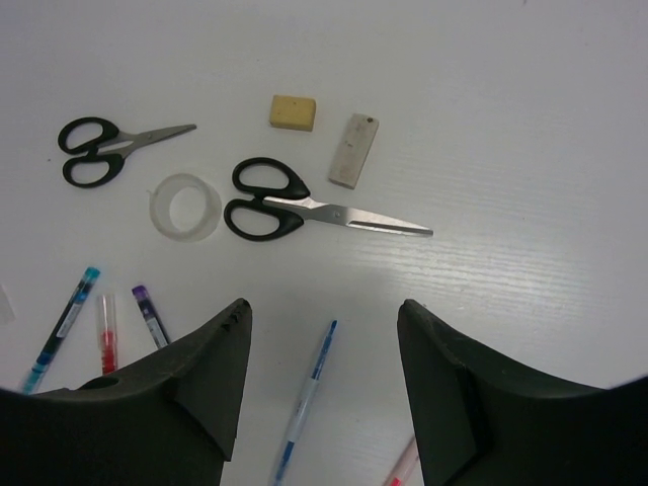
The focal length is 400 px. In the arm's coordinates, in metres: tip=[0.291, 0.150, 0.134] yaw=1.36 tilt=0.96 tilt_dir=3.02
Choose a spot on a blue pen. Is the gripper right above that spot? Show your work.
Blue pen: pixel (296, 425)
Spot straight below the gripper: (351, 298)
Offset right in the picture ~ -0.043 m
Offset up in the picture ~ -0.092 m
Picture right, in the arm's axes = (cos(yaw), sin(yaw)) = (cos(1.36), sin(1.36)) = (0.209, 0.978)
Picture up, in the arm's axes = (-sin(yaw), cos(yaw)) = (-0.978, 0.209)
Move = offset right * picture right + offset up * picture up = -0.043 * (0.209, 0.978) + (-0.092) * (-0.978, 0.209) = (0.081, -0.061) m
Target = tip + move = (0.291, 0.150) + (0.081, -0.061) = (0.372, 0.089) m
Distance to move = sqrt(0.081**2 + (-0.061)**2) = 0.101 m
Lined up (within 0.02 m)? 0.101 >= 0.02, so no
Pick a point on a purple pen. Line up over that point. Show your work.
Purple pen: pixel (152, 319)
Spot straight below the gripper: (351, 298)
Offset right in the picture ~ -0.152 m
Offset up in the picture ~ -0.014 m
Picture right, in the arm's axes = (cos(yaw), sin(yaw)) = (cos(1.36), sin(1.36)) = (0.209, 0.978)
Picture up, in the arm's axes = (-sin(yaw), cos(yaw)) = (-0.978, 0.209)
Move = offset right * picture right + offset up * picture up = -0.152 * (0.209, 0.978) + (-0.014) * (-0.978, 0.209) = (-0.018, -0.152) m
Target = tip + move = (0.291, 0.150) + (-0.018, -0.152) = (0.273, -0.002) m
Distance to move = sqrt((-0.018)**2 + (-0.152)**2) = 0.153 m
Lined up before moving (within 0.02 m)? 0.153 >= 0.02, so no
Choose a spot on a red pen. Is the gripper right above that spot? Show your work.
Red pen: pixel (106, 326)
Spot straight below the gripper: (351, 298)
Offset right in the picture ~ -0.192 m
Offset up in the picture ~ -0.020 m
Picture right, in the arm's axes = (cos(yaw), sin(yaw)) = (cos(1.36), sin(1.36)) = (0.209, 0.978)
Picture up, in the arm's axes = (-sin(yaw), cos(yaw)) = (-0.978, 0.209)
Move = offset right * picture right + offset up * picture up = -0.192 * (0.209, 0.978) + (-0.020) * (-0.978, 0.209) = (-0.021, -0.192) m
Target = tip + move = (0.291, 0.150) + (-0.021, -0.192) = (0.270, -0.042) m
Distance to move = sqrt((-0.021)**2 + (-0.192)**2) = 0.193 m
Lined up (within 0.02 m)? 0.193 >= 0.02, so no
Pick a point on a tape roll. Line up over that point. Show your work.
Tape roll: pixel (176, 182)
Spot straight below the gripper: (351, 298)
Offset right in the picture ~ -0.131 m
Offset up in the picture ~ 0.090 m
Picture right, in the arm's axes = (cos(yaw), sin(yaw)) = (cos(1.36), sin(1.36)) = (0.209, 0.978)
Picture up, in the arm's axes = (-sin(yaw), cos(yaw)) = (-0.978, 0.209)
Move = offset right * picture right + offset up * picture up = -0.131 * (0.209, 0.978) + 0.090 * (-0.978, 0.209) = (-0.115, -0.109) m
Target = tip + move = (0.291, 0.150) + (-0.115, -0.109) = (0.176, 0.041) m
Distance to move = sqrt((-0.115)**2 + (-0.109)**2) = 0.158 m
Lined up before moving (within 0.02 m)? 0.158 >= 0.02, so no
